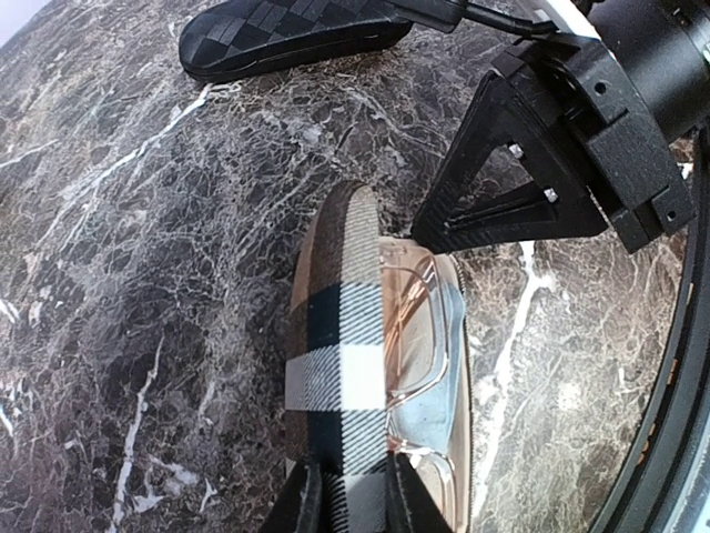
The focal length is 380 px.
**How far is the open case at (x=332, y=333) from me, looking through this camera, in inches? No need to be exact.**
It's roughly 4 in from the lens.

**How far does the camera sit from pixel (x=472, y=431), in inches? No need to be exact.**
The depth is 6 in.

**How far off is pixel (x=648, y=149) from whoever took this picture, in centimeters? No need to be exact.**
8 cm or so.

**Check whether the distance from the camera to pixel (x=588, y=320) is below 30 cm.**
yes

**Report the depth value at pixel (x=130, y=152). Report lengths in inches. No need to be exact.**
Roughly 8 in.

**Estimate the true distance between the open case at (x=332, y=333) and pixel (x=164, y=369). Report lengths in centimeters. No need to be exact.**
My estimate is 12 cm.

